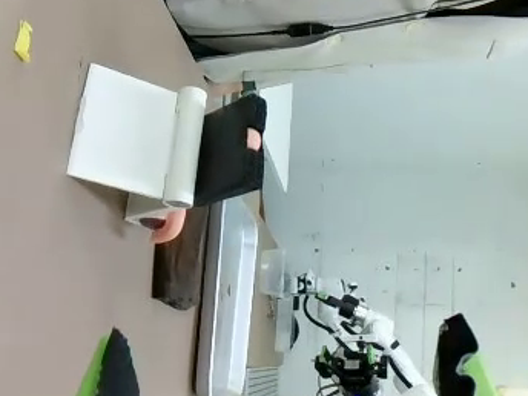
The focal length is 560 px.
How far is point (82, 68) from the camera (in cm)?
45.4
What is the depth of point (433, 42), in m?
0.787
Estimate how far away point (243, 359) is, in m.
1.071
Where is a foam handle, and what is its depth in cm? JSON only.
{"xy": [191, 99], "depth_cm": 49.4}
